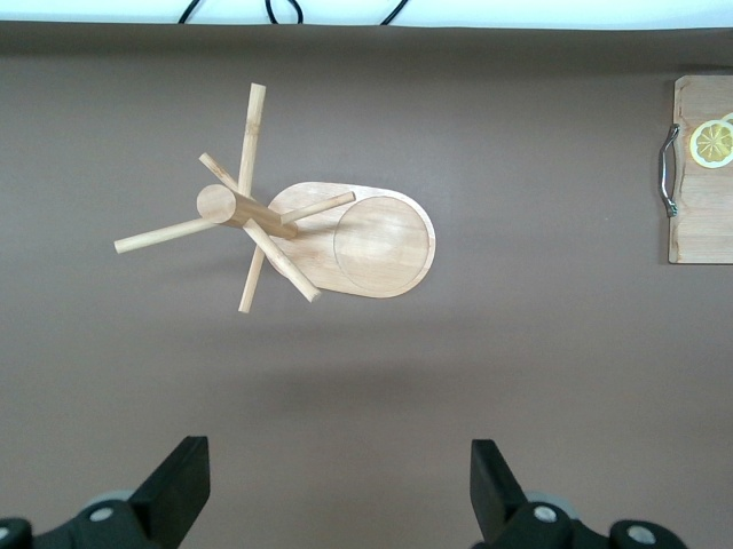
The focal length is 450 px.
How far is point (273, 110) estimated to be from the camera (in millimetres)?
552

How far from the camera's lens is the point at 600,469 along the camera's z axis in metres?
0.594

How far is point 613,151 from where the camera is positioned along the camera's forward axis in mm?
566

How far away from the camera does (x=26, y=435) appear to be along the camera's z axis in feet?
1.862

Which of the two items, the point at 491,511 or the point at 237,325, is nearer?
the point at 491,511

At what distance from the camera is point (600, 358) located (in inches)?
22.99

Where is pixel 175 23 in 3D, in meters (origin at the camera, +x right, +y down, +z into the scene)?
(-0.239, -0.316, 0.542)

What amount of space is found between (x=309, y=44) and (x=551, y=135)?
32.6 cm

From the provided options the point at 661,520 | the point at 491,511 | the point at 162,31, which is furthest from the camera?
the point at 661,520

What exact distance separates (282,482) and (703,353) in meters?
0.586

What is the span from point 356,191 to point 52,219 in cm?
38.4

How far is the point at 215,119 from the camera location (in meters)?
0.551

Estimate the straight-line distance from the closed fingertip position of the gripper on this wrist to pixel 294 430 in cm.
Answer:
44.5

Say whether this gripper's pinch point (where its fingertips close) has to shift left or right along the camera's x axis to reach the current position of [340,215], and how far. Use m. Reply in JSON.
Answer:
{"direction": "left", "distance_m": 0.026}

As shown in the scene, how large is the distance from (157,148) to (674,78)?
25.97 inches

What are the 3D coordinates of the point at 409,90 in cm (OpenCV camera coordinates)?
(4.9, -23.7, 55.6)

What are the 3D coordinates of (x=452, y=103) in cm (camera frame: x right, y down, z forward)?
(10.5, -22.2, 55.8)

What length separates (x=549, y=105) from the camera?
0.561 metres

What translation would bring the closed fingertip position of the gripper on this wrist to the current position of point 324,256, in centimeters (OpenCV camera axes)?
(-4.7, -9.1, 39.6)

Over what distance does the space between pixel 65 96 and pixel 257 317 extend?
36.0 cm

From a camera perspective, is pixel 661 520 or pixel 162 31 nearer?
pixel 162 31

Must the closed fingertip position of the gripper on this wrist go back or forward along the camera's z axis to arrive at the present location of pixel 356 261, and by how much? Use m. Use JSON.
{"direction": "forward", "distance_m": 0.399}

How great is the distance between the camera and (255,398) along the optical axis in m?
0.575

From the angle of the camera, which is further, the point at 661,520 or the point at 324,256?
the point at 661,520

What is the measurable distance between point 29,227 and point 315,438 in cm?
45.1

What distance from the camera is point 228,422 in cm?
57.5

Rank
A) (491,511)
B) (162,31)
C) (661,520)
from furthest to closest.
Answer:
(661,520) → (162,31) → (491,511)
